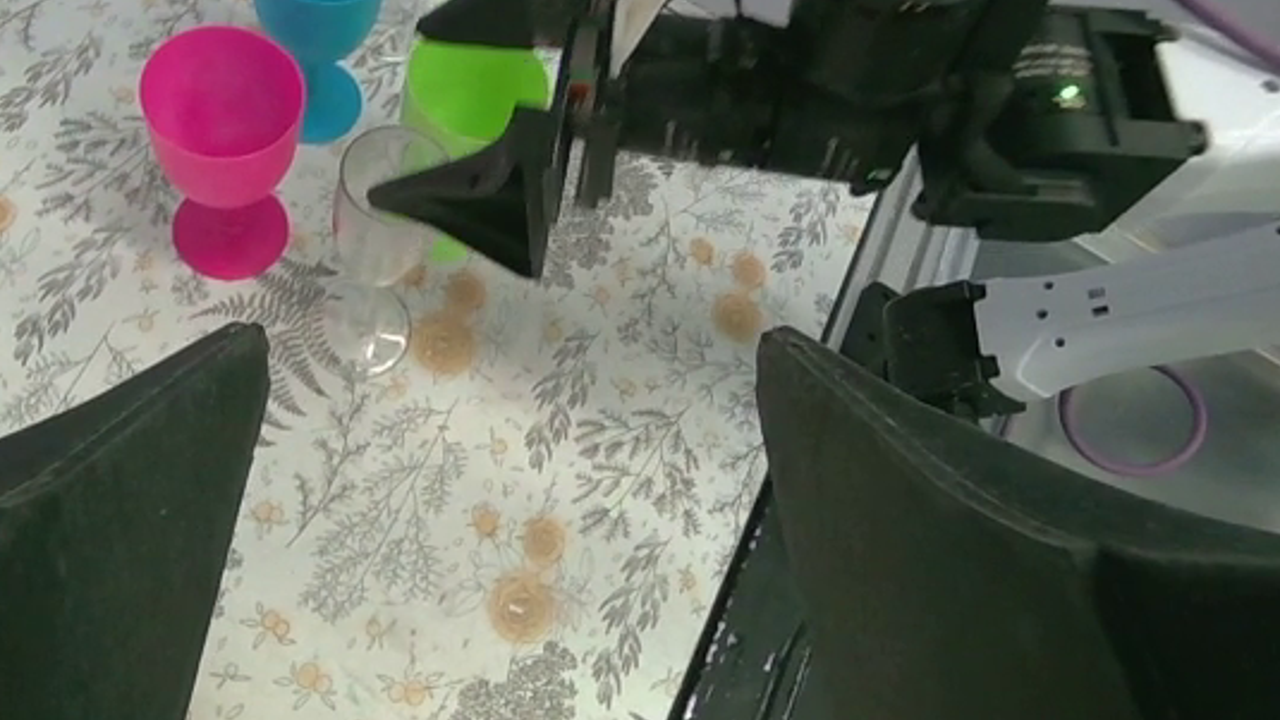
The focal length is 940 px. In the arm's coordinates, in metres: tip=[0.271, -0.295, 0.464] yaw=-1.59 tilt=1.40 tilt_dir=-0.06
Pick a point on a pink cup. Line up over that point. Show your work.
Pink cup: pixel (223, 94)
Going straight down, the gripper lands at: (318, 638)
Offset right in the image ≈ -0.093 m
Offset up in the image ≈ 0.276 m
Image right, in the arm's axes = (cos(yaw), sin(yaw)) = (cos(-1.59), sin(-1.59)) = (-0.019, -1.000)
Image up, in the arm's axes = (-sin(yaw), cos(yaw)) = (1.000, -0.019)
Move = offset right * image right + offset up * image up = -0.093 * (-0.019, -1.000) + 0.276 * (1.000, -0.019) = (0.278, 0.088) m
Goal = tip + move = (0.271, -0.295) + (0.278, 0.088) = (0.549, -0.207) m
Distance to move = sqrt(0.278^2 + 0.088^2) = 0.292 m
Already lined up (within 0.02 m)? 0.292 >= 0.02, so no
